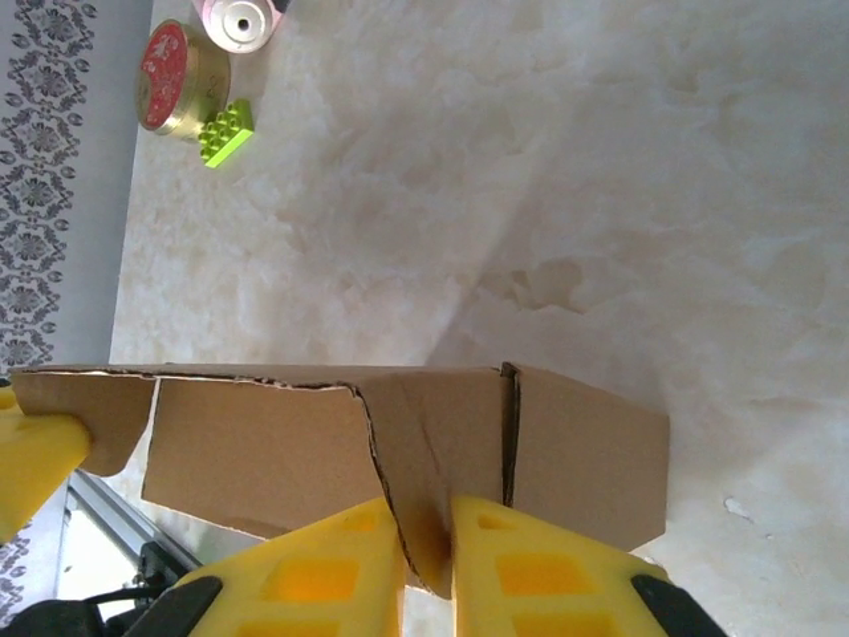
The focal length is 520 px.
- In the left-right direction, how far is the brown box seen at (263, 450) from the fingers (meters)? Number only. Use signs: + is right.
= -0.050
- What depth would a depth sensor at the camera report for the brown box seen at (263, 450) (meters)? Number only.
= 0.158
